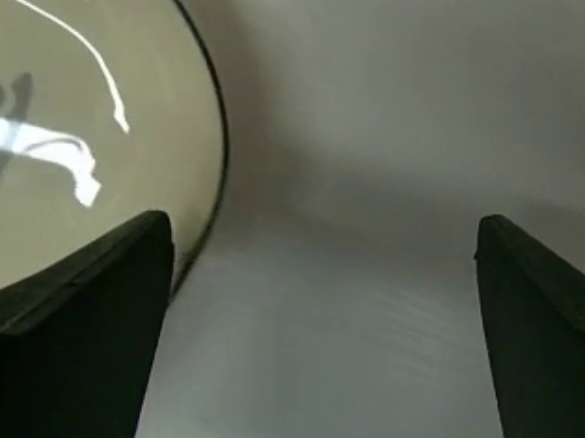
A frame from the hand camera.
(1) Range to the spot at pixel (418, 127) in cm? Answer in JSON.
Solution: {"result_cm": 17.0}
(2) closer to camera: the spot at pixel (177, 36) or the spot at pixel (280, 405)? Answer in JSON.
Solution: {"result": "spot at pixel (177, 36)"}
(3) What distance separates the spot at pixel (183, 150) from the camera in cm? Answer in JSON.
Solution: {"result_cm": 17.6}
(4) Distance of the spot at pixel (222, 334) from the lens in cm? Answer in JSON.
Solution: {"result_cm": 19.3}
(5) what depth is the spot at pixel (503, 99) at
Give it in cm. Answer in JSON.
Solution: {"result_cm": 16.6}
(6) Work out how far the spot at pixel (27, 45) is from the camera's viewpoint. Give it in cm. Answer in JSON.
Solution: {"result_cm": 17.1}
